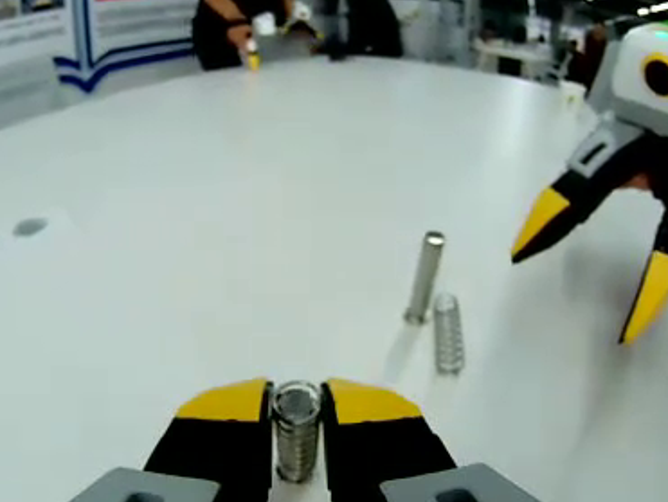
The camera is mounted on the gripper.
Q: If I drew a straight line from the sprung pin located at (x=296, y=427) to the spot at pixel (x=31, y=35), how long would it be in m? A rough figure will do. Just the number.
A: 2.12
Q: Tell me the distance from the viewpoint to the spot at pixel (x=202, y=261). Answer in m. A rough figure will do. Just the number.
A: 0.27
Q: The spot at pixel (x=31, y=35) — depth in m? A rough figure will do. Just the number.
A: 1.21
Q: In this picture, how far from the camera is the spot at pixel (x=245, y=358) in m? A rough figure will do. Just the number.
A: 0.20
